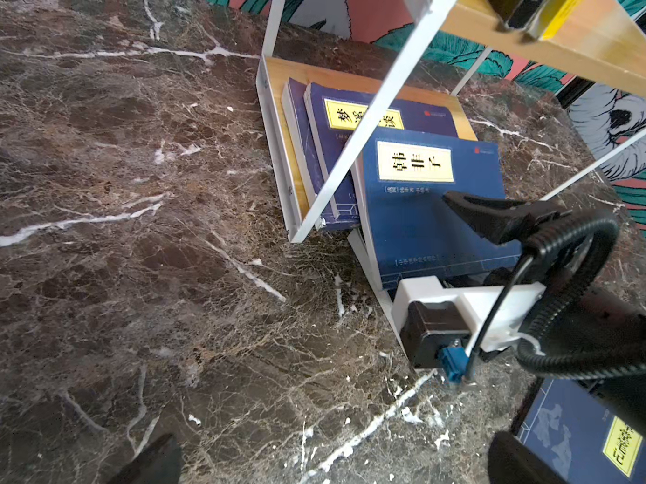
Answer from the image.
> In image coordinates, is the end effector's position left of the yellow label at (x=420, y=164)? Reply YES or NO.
YES
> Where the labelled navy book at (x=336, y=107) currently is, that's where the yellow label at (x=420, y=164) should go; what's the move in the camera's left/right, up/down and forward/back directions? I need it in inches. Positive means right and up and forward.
-3.0, +2.3, +0.7
